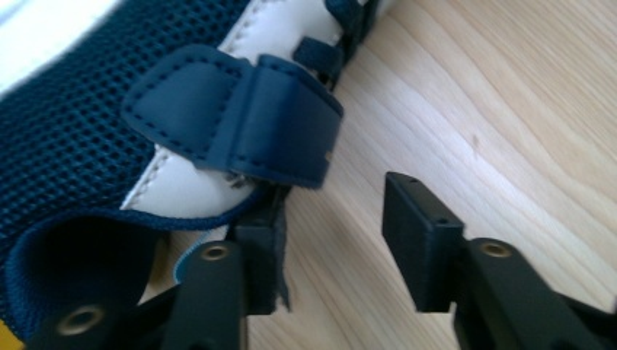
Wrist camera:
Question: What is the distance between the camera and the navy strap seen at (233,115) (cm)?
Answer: 7.9 centimetres.

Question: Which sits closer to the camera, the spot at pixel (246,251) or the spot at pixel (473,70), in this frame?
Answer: The spot at pixel (246,251).

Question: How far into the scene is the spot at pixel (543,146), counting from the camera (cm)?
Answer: 13.6 centimetres.

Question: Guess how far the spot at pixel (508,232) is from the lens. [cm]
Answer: 13.1 centimetres.

